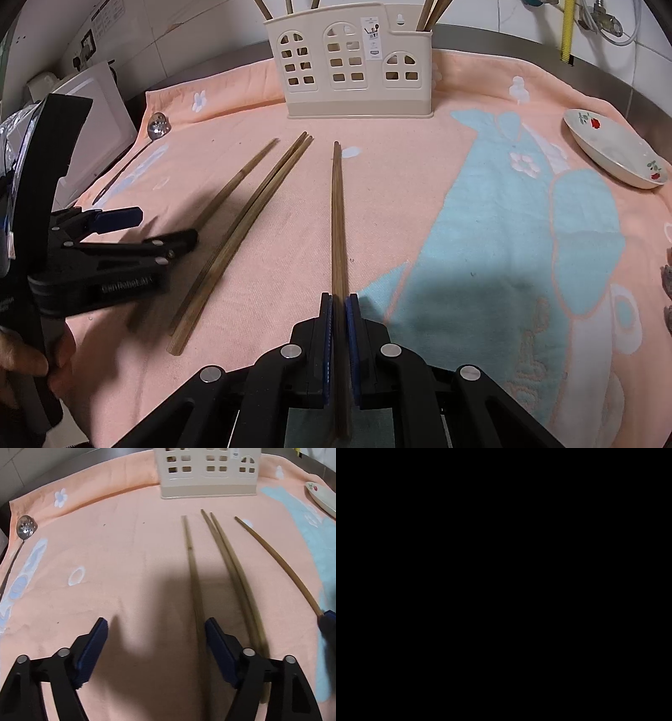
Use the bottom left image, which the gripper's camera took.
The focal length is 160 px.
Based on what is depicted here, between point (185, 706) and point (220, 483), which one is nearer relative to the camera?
point (185, 706)

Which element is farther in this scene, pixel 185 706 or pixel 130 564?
pixel 130 564

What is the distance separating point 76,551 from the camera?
0.195m

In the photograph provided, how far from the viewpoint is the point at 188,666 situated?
0.107 meters

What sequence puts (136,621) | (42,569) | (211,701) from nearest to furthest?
(211,701), (136,621), (42,569)

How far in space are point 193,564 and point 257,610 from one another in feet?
0.257

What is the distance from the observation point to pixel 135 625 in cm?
12.9

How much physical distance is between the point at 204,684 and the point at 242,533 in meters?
0.174

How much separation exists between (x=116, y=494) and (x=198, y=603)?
28.2cm

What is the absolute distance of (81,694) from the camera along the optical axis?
0.312 ft

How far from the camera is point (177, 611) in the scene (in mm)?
133

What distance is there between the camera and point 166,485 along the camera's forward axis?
227 millimetres

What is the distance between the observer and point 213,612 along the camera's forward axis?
5.08 inches

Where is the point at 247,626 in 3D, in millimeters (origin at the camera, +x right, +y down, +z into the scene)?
(66, 35, 117)

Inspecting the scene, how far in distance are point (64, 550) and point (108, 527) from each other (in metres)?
0.077

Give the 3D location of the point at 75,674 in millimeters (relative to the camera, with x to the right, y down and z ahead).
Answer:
(-45, 45, 60)

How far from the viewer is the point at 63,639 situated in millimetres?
124

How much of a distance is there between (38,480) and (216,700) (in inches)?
19.23

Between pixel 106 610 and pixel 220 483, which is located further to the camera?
pixel 220 483

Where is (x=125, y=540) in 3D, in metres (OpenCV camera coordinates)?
(-0.054, -0.057, 0.192)

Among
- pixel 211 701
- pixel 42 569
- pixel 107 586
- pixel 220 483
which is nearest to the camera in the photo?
pixel 211 701

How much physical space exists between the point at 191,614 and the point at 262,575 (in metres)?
0.087

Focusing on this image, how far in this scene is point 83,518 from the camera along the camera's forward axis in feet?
0.813
